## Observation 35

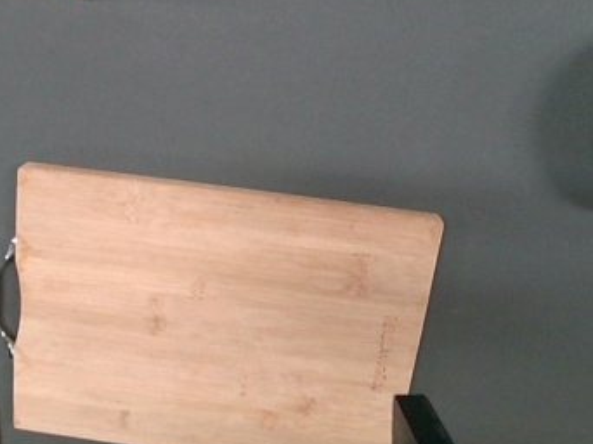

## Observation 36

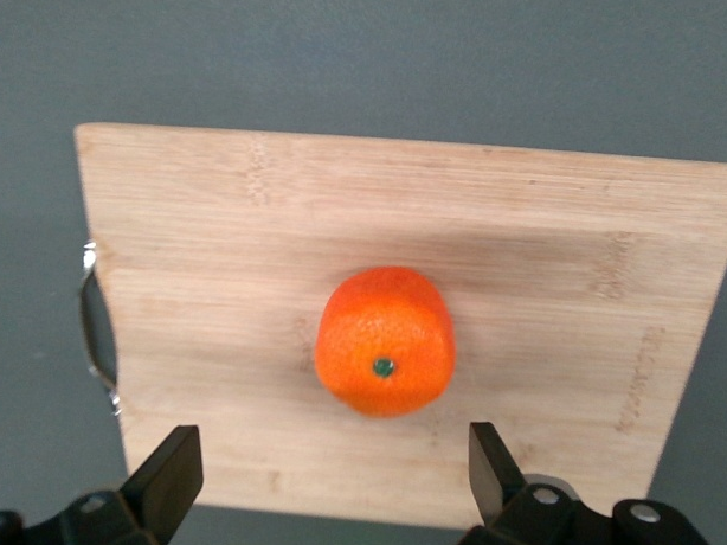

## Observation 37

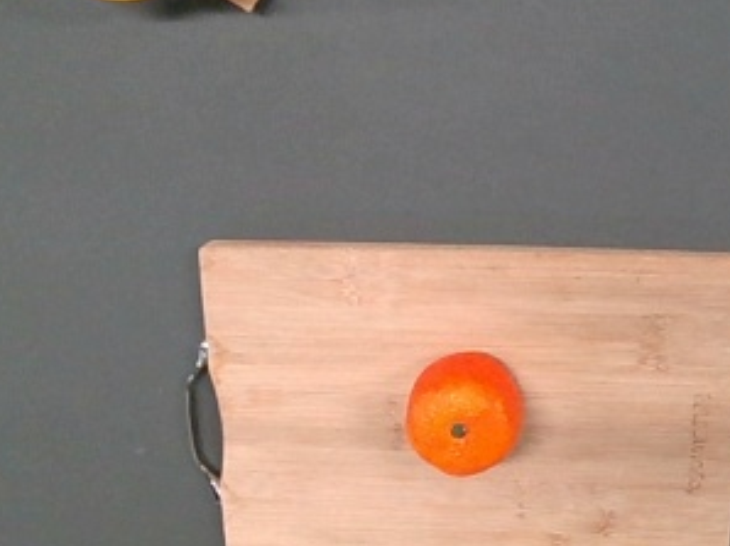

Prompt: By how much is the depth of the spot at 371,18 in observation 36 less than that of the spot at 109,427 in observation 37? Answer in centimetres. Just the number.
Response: 42.9

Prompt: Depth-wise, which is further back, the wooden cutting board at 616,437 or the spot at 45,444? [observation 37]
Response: spot at 45,444

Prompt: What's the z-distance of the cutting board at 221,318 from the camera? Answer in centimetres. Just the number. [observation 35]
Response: 54.7

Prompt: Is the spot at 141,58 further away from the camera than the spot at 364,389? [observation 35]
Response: No.

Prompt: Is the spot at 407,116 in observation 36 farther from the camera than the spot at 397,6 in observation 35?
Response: No.

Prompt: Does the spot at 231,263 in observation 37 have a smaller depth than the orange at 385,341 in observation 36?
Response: No.

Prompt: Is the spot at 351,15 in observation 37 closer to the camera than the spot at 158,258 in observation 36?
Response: No.

